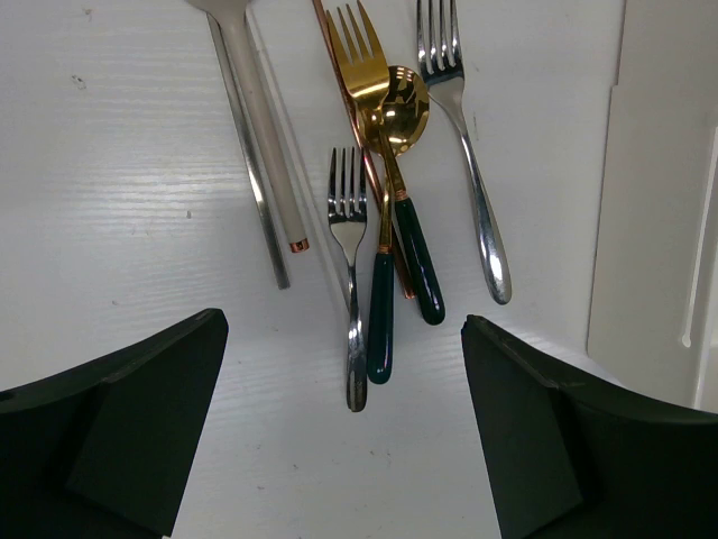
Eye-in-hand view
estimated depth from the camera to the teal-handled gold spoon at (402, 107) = 9.1 inches.
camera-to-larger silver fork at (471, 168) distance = 10.4 inches.
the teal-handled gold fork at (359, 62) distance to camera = 9.0 inches.
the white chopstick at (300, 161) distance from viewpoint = 9.7 inches.
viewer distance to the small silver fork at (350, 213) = 10.1 inches.
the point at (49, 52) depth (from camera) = 8.4 inches.
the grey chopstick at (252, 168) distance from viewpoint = 9.5 inches.
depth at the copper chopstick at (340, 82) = 9.5 inches.
